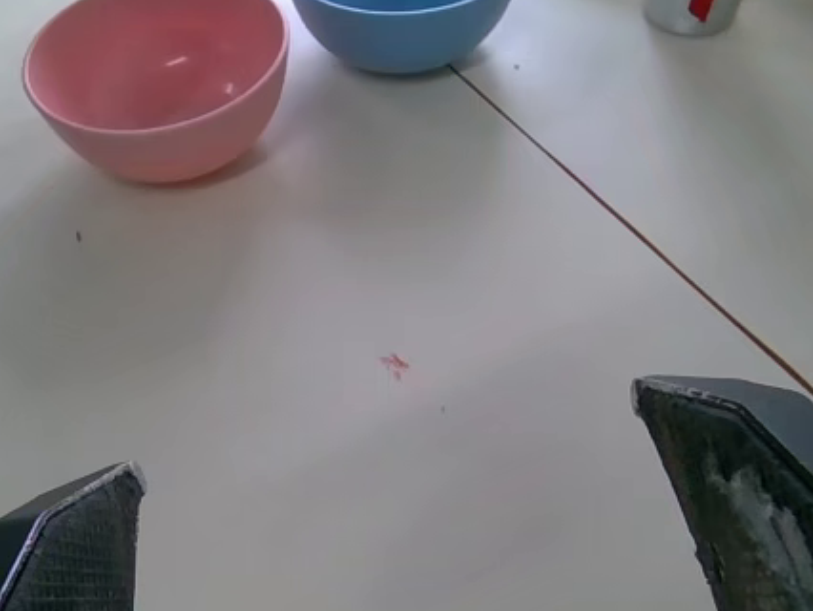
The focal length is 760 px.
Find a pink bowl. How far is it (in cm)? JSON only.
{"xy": [157, 73], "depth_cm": 40.8}
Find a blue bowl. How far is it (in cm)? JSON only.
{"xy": [418, 31], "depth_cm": 37.1}
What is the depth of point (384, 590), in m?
0.251
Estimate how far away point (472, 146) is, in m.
0.378
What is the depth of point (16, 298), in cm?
34.8
